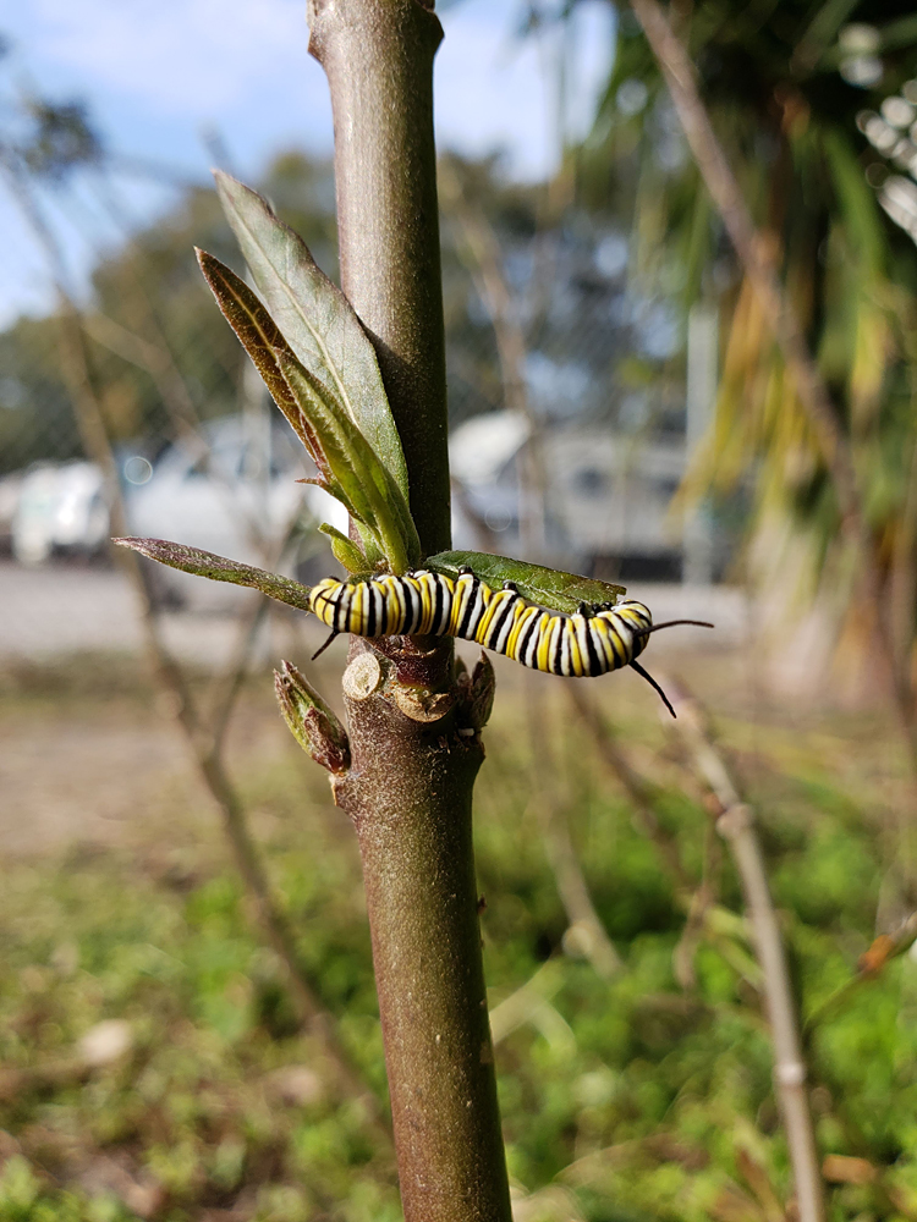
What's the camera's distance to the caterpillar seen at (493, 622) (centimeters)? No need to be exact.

~17 cm.

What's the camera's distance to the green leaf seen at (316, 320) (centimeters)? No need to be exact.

~17 cm.

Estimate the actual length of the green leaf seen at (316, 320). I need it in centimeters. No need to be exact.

~5 cm.

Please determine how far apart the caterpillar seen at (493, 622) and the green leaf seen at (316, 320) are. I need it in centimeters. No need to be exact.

~4 cm.

